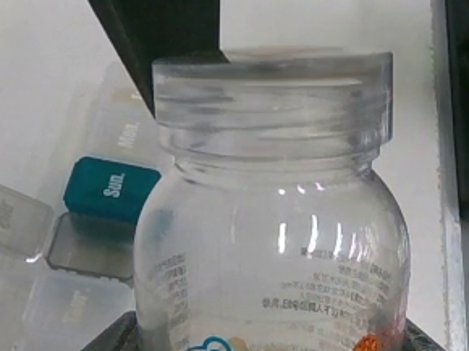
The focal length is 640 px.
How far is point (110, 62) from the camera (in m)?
0.34
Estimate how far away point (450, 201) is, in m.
0.34
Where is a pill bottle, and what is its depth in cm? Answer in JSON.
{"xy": [274, 236], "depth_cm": 9.8}
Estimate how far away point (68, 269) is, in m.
0.27
